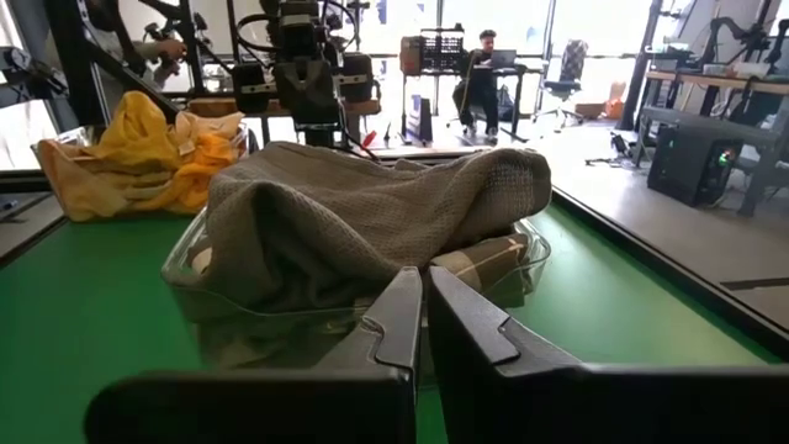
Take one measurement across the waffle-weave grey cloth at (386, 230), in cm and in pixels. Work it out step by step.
True size ≈ 19.1 cm
Endpoints: (208, 225), (491, 234)
Size in pixels = √((491 - 208)² + (234 - 225)²) = 283 px
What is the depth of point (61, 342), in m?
0.340
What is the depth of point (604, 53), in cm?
418.0
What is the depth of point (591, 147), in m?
4.131
